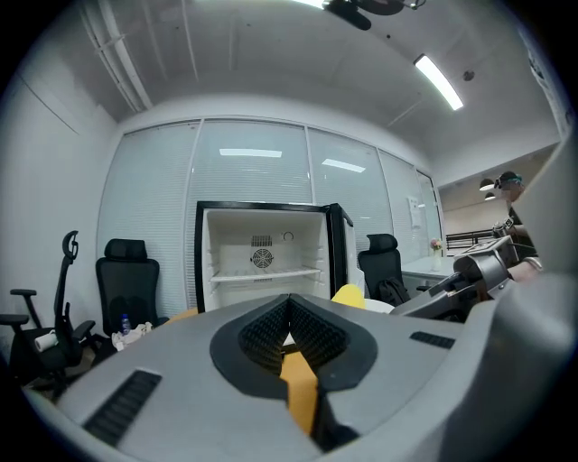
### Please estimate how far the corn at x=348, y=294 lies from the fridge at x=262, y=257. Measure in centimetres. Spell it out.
Forty-one centimetres

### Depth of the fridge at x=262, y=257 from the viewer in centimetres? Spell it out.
Fifty-four centimetres

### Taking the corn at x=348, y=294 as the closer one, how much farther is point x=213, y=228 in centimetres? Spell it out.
Twenty-one centimetres

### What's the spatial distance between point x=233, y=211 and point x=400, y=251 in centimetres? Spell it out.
One hundred ninety-one centimetres

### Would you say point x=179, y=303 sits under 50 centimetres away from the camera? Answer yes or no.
No

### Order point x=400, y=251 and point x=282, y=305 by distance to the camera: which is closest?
Point x=282, y=305

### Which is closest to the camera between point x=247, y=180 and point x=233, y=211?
Point x=233, y=211

